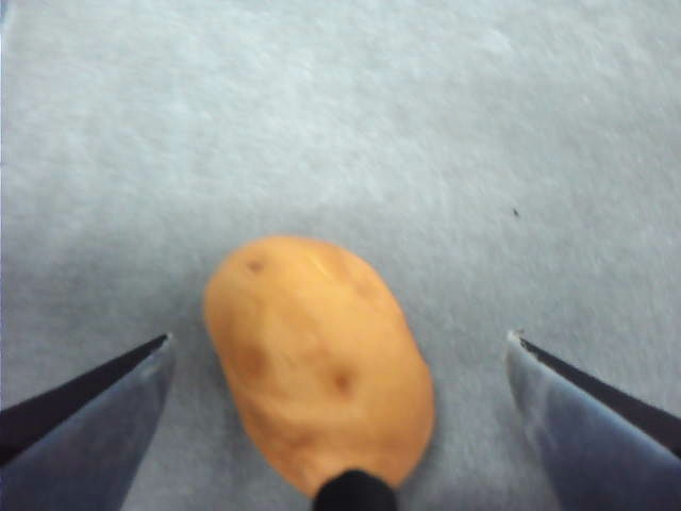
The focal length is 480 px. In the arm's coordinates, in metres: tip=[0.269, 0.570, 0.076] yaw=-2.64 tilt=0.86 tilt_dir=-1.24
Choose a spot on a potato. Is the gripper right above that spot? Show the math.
Potato: at (319, 368)
Where the gripper would land: (348, 346)
Error right in the image ≈ -0.008 m
Error up in the image ≈ -0.006 m
Image right, in the arm's axes = (cos(yaw), sin(yaw)) = (cos(-2.64), sin(-2.64)) = (-0.877, -0.481)
Image up, in the arm's axes = (-sin(yaw), cos(yaw)) = (0.481, -0.877)
Move = error right × image right + error up × image up = -0.008 × (-0.877, -0.481) + (-0.006) × (0.481, -0.877) = (0.004, 0.009) m
Target = tip + move = (0.269, 0.570) + (0.004, 0.009) = (0.273, 0.579) m
Distance to move = √(0.004² + 0.009²) = 0.010 m
Lined up (within 0.02 m)? 0.010 < 0.02, so yes
